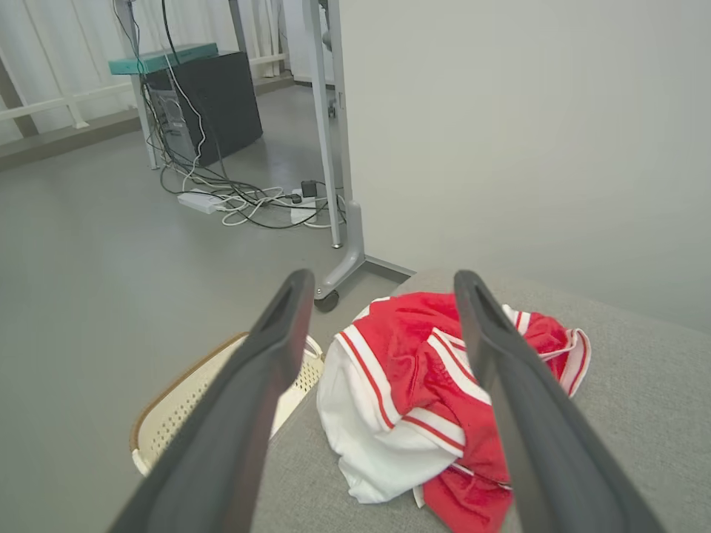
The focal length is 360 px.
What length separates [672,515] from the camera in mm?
237

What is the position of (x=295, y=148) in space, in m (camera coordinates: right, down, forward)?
(-0.330, -0.652, 2.019)

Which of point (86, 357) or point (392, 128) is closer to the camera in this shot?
point (392, 128)

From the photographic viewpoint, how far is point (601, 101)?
1.727 ft

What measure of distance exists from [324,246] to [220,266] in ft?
1.16

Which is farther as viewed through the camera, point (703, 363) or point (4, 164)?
point (4, 164)

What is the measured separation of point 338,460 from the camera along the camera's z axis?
1.008 feet

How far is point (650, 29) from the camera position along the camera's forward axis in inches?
17.52

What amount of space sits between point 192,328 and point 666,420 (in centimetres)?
107.4

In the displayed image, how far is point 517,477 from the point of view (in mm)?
62

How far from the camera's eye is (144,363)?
955mm

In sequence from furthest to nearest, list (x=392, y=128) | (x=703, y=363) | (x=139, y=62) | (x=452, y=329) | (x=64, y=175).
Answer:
(x=64, y=175)
(x=139, y=62)
(x=392, y=128)
(x=703, y=363)
(x=452, y=329)

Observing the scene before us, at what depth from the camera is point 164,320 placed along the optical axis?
1.12 m

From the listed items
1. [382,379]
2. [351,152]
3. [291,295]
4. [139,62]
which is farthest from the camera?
[139,62]

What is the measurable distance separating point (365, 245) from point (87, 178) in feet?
5.60

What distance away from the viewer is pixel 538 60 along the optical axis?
55.1 centimetres

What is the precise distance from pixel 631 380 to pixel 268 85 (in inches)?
127.82

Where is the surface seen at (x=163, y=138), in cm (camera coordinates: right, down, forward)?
(-95.7, -64.0, 187.8)

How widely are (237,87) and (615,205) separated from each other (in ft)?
6.02

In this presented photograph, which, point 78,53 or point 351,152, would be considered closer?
point 351,152

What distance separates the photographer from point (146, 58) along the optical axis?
1.51 m

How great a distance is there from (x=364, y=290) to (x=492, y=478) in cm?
83.3

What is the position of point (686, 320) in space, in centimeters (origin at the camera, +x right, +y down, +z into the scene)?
(62.7, 10.4, 61.1)
